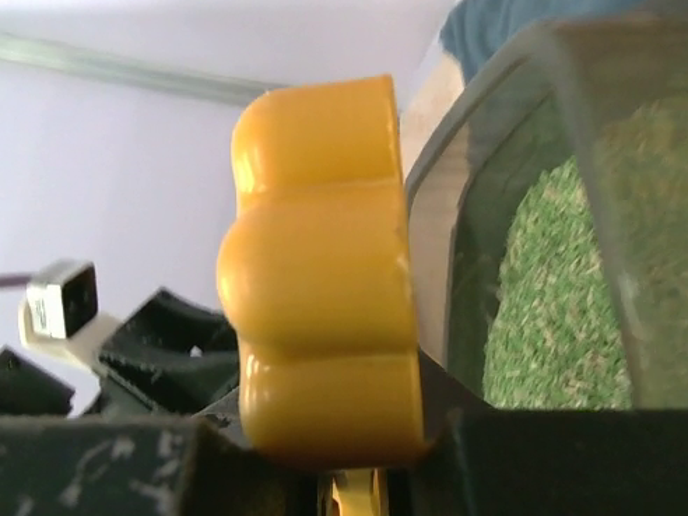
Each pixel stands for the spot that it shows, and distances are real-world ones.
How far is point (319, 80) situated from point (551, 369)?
723 mm

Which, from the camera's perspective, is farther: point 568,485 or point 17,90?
point 17,90

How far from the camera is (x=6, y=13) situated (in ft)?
2.712

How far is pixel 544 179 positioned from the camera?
0.356m

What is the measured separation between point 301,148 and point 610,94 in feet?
0.480

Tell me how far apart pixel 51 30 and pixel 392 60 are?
531 millimetres

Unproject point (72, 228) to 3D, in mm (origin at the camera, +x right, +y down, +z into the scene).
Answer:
(-424, -47, 876)

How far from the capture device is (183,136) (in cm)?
93.3

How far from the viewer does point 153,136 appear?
923mm

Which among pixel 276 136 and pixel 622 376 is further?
pixel 622 376

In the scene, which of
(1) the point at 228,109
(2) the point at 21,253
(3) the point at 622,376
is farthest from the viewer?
(1) the point at 228,109

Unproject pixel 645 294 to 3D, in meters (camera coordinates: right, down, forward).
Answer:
(0.085, 0.010, 0.150)

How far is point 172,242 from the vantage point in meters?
0.900

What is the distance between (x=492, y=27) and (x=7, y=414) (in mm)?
469

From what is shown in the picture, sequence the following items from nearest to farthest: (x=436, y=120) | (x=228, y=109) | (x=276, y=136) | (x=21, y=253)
(x=276, y=136), (x=436, y=120), (x=21, y=253), (x=228, y=109)

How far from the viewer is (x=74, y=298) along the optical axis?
1.182 ft

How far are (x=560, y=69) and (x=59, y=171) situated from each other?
883 millimetres

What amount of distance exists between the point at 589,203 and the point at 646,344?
1.81 inches

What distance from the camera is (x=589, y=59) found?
0.571 ft

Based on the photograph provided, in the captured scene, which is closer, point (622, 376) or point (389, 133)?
point (389, 133)

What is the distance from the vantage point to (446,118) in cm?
28.9

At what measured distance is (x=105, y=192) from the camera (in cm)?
89.4

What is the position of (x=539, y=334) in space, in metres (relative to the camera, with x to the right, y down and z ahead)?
(0.118, 0.046, 0.326)
